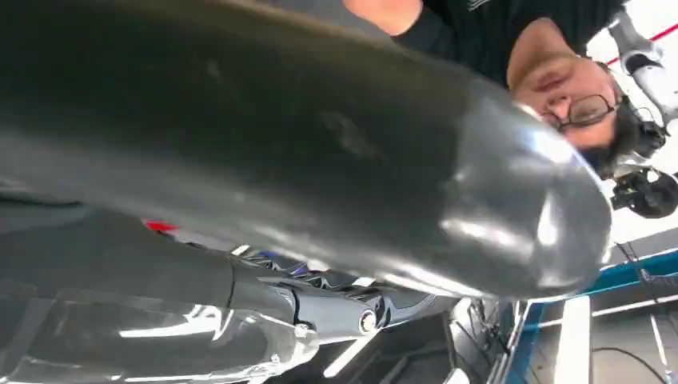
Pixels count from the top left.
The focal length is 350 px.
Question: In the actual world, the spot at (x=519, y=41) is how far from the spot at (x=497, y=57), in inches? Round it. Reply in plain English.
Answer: Just about 2in.

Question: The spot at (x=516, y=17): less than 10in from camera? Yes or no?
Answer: no

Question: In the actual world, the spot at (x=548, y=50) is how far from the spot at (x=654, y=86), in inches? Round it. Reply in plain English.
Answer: My estimate is 41in.

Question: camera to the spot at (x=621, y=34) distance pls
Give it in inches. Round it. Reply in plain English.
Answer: 54in, roughly.

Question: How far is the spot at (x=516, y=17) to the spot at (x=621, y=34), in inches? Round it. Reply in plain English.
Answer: My estimate is 42in.

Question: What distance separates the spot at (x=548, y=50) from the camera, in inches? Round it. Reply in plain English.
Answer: Looks like 27in.

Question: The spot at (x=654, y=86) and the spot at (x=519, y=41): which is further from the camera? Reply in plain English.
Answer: My answer is the spot at (x=654, y=86).

